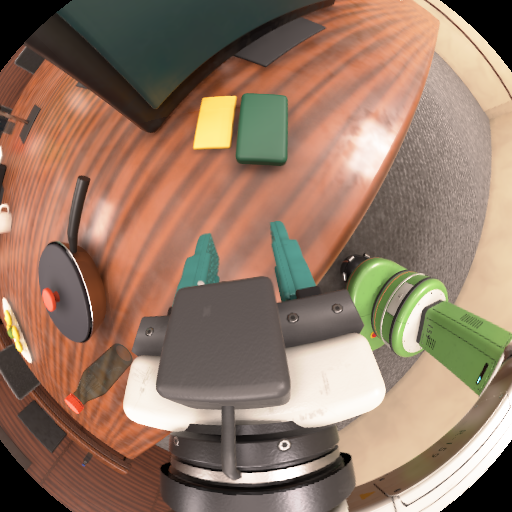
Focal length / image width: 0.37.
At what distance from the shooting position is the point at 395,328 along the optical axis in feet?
1.92

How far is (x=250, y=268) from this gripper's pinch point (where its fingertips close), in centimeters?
11.6

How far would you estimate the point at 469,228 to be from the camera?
0.98 meters

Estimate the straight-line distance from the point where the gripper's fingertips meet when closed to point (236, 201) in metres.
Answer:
0.12

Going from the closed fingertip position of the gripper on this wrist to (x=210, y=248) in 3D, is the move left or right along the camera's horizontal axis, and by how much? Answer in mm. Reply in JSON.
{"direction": "left", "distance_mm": 23}

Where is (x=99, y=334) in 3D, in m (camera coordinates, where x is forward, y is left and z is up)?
(0.294, 0.347, -0.174)

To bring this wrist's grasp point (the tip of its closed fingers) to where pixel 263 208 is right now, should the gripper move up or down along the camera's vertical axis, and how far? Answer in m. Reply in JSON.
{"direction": "up", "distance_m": 0.054}

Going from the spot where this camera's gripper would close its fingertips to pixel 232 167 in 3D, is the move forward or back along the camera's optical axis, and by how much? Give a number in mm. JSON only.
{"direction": "forward", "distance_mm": 92}

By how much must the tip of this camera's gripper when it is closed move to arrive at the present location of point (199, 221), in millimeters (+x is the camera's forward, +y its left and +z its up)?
(103, 70, 37)

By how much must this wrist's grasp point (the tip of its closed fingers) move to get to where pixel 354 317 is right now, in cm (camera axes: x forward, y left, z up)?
(-9.6, -4.7, -3.5)

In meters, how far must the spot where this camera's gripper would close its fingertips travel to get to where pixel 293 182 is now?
0.15

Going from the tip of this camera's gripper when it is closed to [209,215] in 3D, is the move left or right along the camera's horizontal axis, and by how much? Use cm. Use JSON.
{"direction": "left", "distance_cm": 5.5}

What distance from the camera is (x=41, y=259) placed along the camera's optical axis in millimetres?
206

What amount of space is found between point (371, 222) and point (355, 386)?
1.20 metres

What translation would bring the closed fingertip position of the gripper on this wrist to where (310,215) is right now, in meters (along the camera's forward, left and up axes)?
(0.100, -0.088, 0.045)

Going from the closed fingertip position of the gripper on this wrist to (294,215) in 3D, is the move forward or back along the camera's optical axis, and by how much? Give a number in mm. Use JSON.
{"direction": "forward", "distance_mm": 101}

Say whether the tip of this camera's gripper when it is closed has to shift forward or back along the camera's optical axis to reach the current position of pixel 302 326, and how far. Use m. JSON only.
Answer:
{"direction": "back", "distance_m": 0.094}

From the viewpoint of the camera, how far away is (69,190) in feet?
0.82

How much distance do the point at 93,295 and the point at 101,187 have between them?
7.64 inches

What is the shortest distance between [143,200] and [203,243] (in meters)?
0.20
